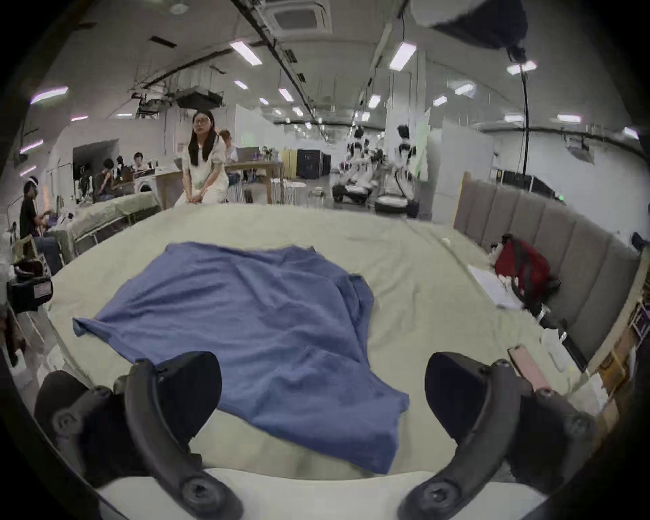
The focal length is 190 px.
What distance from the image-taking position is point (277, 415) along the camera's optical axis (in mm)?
170

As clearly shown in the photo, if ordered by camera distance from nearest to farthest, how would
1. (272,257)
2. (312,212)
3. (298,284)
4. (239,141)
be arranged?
(298,284) < (272,257) < (312,212) < (239,141)

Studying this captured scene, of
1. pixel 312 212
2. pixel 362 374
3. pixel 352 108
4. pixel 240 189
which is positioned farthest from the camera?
pixel 352 108

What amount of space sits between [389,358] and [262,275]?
0.316m

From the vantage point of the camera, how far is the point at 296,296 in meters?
0.369

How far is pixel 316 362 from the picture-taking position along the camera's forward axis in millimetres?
242

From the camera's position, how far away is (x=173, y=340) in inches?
9.55

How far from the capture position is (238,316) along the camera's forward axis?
1.066 feet

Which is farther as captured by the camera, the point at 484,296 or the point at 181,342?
the point at 484,296

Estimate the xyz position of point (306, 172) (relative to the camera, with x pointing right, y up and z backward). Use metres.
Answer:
(-0.731, 3.411, -6.956)

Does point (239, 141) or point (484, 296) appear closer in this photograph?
point (484, 296)

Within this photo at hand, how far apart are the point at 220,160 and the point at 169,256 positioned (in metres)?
1.224

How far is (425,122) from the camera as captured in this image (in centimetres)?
267.8

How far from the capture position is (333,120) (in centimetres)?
659.6

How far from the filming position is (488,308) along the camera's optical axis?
1.248 feet

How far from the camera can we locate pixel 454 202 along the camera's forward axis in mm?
2645

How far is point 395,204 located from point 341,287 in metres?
2.739

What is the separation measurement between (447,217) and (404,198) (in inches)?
33.18

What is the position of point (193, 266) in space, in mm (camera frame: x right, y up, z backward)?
(-361, -17, -448)

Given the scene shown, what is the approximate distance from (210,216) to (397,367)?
3.396 feet

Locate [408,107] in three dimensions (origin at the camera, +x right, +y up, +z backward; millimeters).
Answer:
(2479, 4513, -4182)

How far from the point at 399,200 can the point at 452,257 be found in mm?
2414

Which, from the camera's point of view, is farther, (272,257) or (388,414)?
(272,257)
